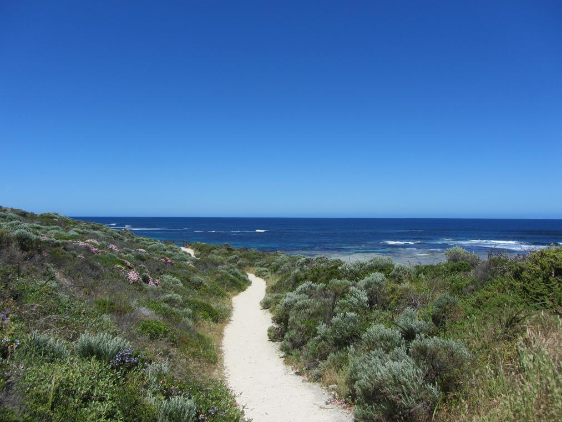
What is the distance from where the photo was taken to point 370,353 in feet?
19.4

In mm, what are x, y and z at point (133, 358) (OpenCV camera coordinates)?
(-2159, 2178, 4640)

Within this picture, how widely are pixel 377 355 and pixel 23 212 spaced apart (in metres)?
30.6

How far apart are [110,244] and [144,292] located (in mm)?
8983

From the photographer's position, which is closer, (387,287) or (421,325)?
(421,325)

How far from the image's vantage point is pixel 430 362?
4.84 metres

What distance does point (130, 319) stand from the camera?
294 inches

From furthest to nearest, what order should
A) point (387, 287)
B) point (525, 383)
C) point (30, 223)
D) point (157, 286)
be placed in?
1. point (30, 223)
2. point (157, 286)
3. point (387, 287)
4. point (525, 383)

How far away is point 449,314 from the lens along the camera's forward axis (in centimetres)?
644

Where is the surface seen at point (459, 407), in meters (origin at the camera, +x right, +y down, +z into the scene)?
(2.25, 2.49, 4.01)

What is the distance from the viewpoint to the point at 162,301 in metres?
11.2

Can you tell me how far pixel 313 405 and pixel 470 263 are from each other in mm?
8798

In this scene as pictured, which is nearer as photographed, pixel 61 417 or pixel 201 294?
pixel 61 417

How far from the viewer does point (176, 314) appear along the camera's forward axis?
33.0ft

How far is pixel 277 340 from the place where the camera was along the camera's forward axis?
10.8 m

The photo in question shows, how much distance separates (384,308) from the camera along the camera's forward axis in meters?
8.50

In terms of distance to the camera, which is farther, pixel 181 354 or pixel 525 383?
pixel 181 354

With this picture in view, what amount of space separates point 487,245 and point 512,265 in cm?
5930

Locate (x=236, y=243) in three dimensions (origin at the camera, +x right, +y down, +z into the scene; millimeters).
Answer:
(-9706, 7104, 68340)

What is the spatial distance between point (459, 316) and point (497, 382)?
7.71 ft

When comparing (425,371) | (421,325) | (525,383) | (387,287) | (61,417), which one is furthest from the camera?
(387,287)

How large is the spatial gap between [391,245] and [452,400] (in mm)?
59180

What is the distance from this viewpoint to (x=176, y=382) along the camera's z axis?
476 centimetres
